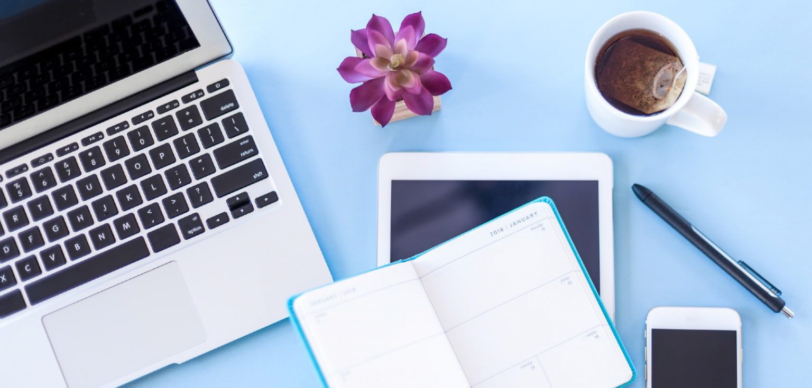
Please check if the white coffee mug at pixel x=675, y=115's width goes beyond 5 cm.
Yes.
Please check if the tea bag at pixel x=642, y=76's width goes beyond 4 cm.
Yes.
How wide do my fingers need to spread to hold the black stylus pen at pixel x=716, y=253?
About 1.0 cm, judging by the image.
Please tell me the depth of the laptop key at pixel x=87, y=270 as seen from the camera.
Looks like 55.2 cm.
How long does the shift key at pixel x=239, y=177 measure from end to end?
I make the shift key at pixel x=239, y=177 about 3.9 cm.
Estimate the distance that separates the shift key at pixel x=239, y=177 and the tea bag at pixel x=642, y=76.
Straight line: 29.4 cm.
